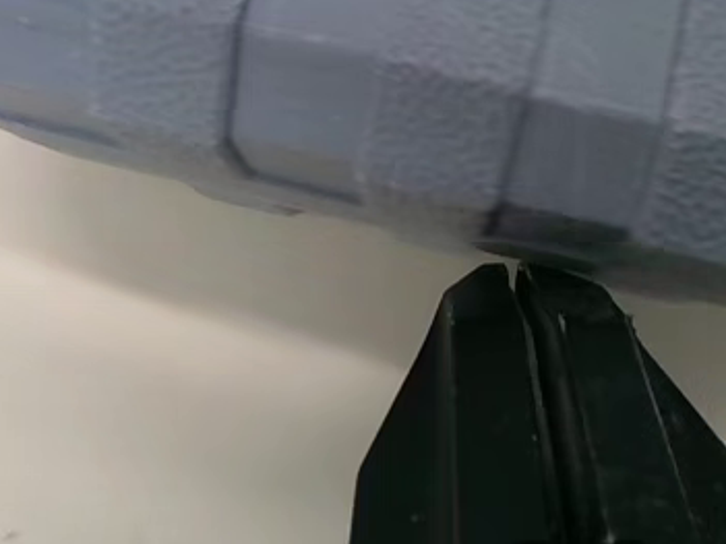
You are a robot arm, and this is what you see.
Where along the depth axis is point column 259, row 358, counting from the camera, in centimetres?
Somewhere near 10.9 cm.

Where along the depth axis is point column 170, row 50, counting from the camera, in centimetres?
Somewhere near 6.7 cm.

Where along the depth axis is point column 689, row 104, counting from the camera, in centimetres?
Somewhere near 6.1 cm.

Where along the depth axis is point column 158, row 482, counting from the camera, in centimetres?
Somewhere near 11.0 cm.

